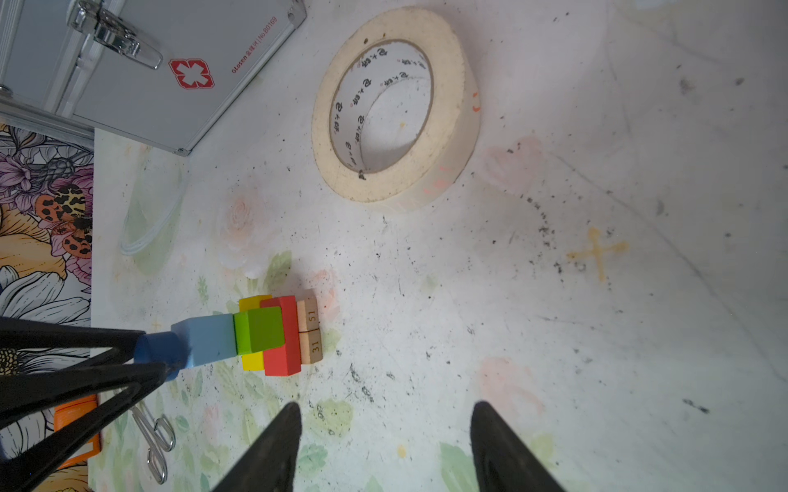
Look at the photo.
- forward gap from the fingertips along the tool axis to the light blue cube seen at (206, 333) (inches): 3.5
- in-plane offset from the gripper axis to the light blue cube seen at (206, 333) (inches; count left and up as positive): (+4.8, -1.6)
